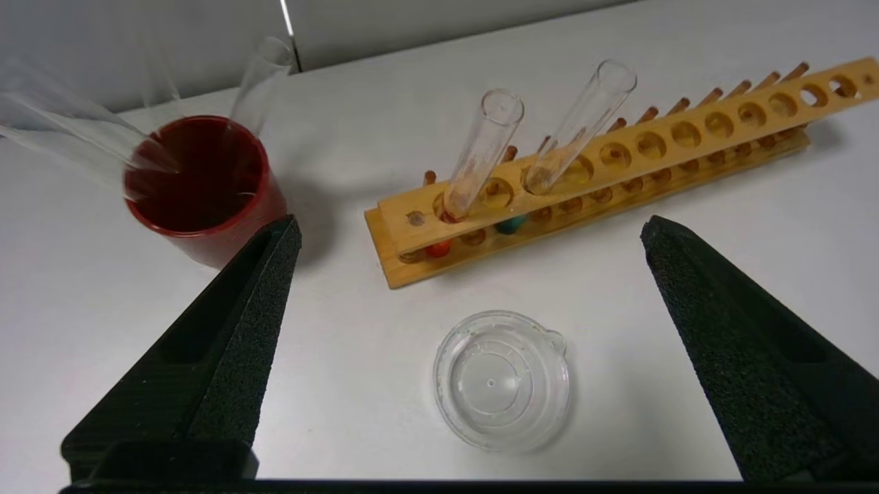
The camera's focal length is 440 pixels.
Prompt: Applying a synthetic depth-of-field filter focused right near the lens, which would lose more detail, the tube at pixel column 612, row 84 or the dark red cup at pixel column 206, row 206? Return JSON.
Response: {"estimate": "the dark red cup"}

Prompt: If you pan a magnifier downward starting at the photo's top edge, which of the dark red cup at pixel column 206, row 206 or the tube at pixel column 612, row 84 does it pass over first? Return JSON.
Response: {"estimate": "the tube"}

Prompt: If the image centre were the origin and the x-axis pointed left, would the wooden rack at pixel column 667, row 155's x value be negative or positive? Return JSON.
Response: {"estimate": "negative"}

Prompt: Which direction, left or right, would you tug the tube at pixel column 612, row 84 to get it farther from the middle of the image? Return JSON.
Response: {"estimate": "right"}

Prompt: Suppose one were moved onto the camera's line of sight to the other, both keeping their distances. Which of the dark red cup at pixel column 206, row 206 or the tube at pixel column 612, row 84 would do the blocking? Return JSON.
Response: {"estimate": "the tube"}

Prompt: Picture a shutter sliding down over the image from the top. Which gets covered first: the tube at pixel column 612, row 84 or the dark red cup at pixel column 206, row 206? Return JSON.
Response: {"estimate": "the tube"}

